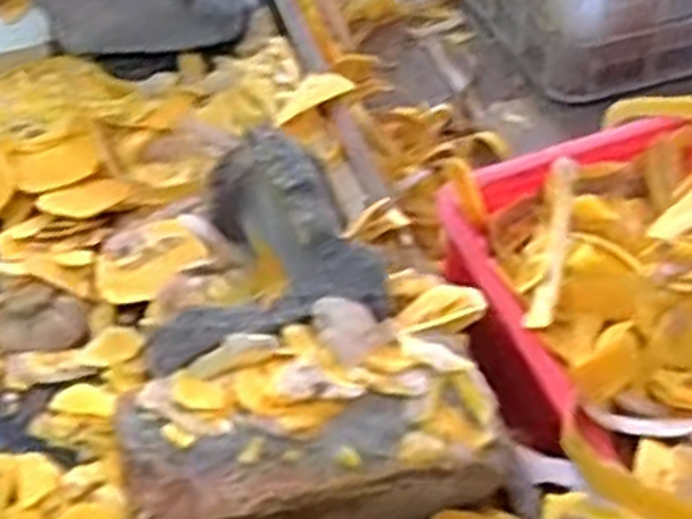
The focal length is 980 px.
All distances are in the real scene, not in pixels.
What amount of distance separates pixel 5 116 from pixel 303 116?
11.82 inches

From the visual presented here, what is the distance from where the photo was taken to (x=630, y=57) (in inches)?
54.88

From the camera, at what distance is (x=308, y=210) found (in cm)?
68.6

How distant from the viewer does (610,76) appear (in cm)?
140.5

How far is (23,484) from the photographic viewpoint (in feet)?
2.246

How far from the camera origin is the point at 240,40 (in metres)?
1.062

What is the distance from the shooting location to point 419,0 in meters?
1.625

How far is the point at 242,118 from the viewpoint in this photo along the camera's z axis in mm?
935

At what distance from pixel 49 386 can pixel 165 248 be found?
144mm

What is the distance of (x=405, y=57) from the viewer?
5.067ft

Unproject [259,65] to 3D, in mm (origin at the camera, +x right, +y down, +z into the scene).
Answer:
(-85, -193, 978)

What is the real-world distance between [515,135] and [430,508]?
77.1 cm

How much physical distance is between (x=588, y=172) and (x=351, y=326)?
0.338 m

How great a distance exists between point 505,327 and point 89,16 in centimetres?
52.5

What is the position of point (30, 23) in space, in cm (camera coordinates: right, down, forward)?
(-32.5, -24.5, 102.1)

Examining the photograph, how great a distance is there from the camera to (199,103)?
0.941 metres

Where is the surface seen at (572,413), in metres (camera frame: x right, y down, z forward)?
(0.164, 0.111, 0.712)
